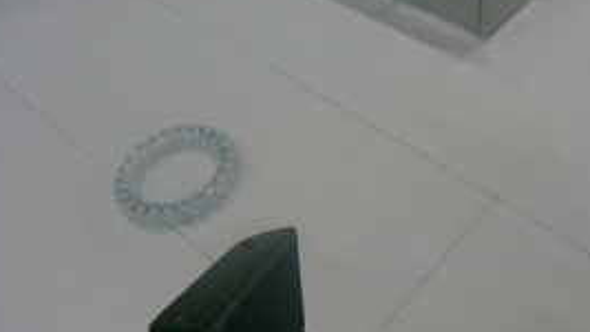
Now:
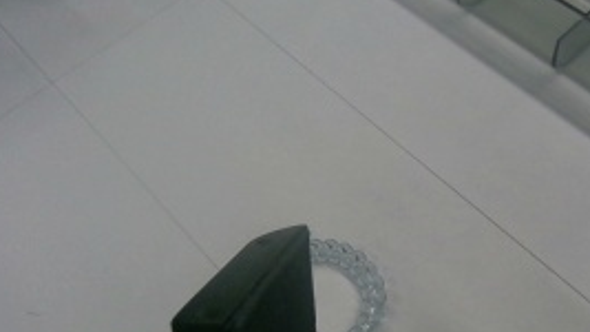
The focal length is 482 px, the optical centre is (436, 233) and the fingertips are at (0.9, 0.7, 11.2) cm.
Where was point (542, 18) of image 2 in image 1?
out of view
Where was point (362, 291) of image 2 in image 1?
[220, 158]
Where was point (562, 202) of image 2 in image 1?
[396, 87]
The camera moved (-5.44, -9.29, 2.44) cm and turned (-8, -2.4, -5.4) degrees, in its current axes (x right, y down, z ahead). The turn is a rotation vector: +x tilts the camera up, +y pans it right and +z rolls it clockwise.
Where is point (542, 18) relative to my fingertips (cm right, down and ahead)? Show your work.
Match in image 1: out of view, so can't triangulate
Depth ≈ 20.8 cm
Right of the camera = (x - centre x) * depth / focal length = (542 - 436) * 20.8 / 482 = 4.6 cm
Down from the camera = (y - centre y) * depth / focal length = (18 - 233) * 20.8 / 482 = -9.3 cm
From the fingertips = (right, down, depth) - fingertips = (4.6, -9.3, 20.8) - (0.9, 0.7, 11.2) = (3.7, -10.0, 9.6) cm
Would closing now pinch that exact spot? no
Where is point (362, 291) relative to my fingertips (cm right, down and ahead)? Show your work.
Match in image 1: (220, 158)
Lens distortion: small
Corrected for the turn = (220, 158) rotated by (8, 2.4, 5.4) degrees = (248, 69)
Disparity in y = 69 - 291 = -222 px
Pixels from centre = 69 - 233 = -164 px
Depth = (focal length * move down - pixels from centre * move ahead) / disparity = (482 * (-9.29) - (-164) * 2.44) / (-222) = (-4477.78 - (-400.16)) / (-222) = -4077.62 / (-222) = 18.4 cm
Right of the camera = (x - centre x) * depth / focal length = (362 - 436) * 18.4 / 482 = -2.8 cm
Down from the camera = (y - centre y) * depth / focal length = (291 - 233) * 18.4 / 482 = 2.2 cm
From the fingertips = (right, down, depth) - fingertips = (-2.8, 2.2, 18.4) - (0.9, 0.7, 11.2) = (-3.7, 1.5, 7.2) cm
Would closing now pinch that exact spot? no
